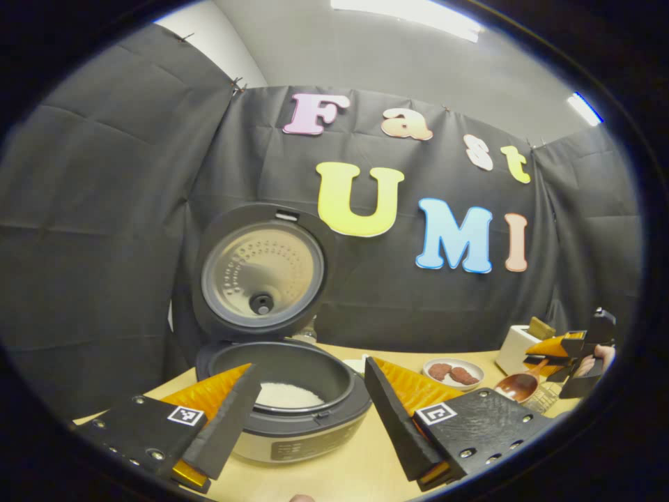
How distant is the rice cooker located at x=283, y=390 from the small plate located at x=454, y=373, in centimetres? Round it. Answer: 54
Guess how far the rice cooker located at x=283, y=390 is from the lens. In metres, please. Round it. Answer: 0.34
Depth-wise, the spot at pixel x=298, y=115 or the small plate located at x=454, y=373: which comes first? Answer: small plate located at x=454, y=373
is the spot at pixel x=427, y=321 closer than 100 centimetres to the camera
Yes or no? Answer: Yes.
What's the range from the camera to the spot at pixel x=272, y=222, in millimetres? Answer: 323
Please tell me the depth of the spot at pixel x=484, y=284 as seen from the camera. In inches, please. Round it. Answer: 33
